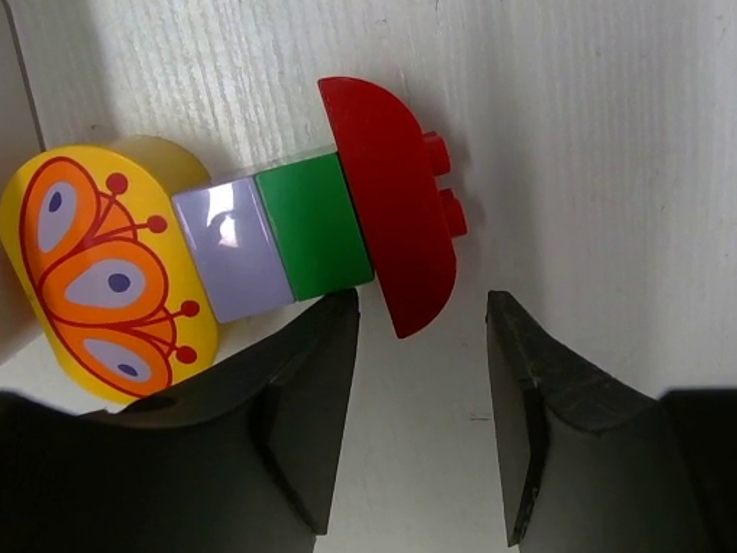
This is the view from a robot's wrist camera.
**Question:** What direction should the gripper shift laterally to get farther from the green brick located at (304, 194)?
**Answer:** Right.

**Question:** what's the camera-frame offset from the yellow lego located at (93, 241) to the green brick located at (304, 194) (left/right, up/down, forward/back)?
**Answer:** Right: 4.7 centimeters, then up: 1.0 centimeters, then forward: 0.3 centimeters.

